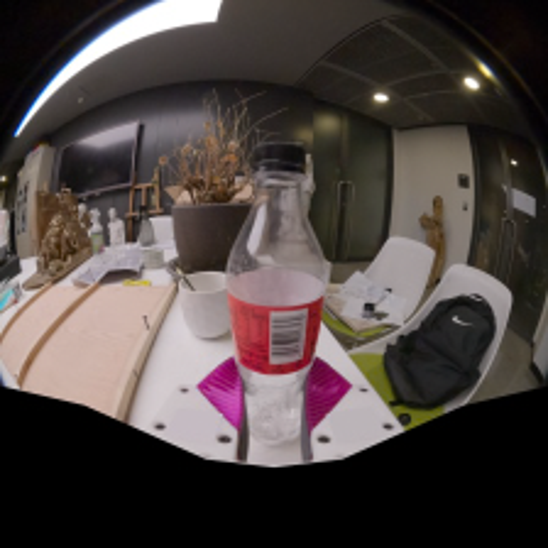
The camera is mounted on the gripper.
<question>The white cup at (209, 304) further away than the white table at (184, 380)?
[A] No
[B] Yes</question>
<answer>B</answer>
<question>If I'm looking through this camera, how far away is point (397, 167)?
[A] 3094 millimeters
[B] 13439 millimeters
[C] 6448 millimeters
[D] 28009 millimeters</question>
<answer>A</answer>
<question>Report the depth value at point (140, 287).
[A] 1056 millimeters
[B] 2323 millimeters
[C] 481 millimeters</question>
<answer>C</answer>
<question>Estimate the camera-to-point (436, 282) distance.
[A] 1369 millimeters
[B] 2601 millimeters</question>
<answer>B</answer>
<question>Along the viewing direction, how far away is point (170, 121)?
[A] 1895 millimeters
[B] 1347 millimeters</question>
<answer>A</answer>
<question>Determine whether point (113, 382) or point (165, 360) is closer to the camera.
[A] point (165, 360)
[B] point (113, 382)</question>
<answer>B</answer>
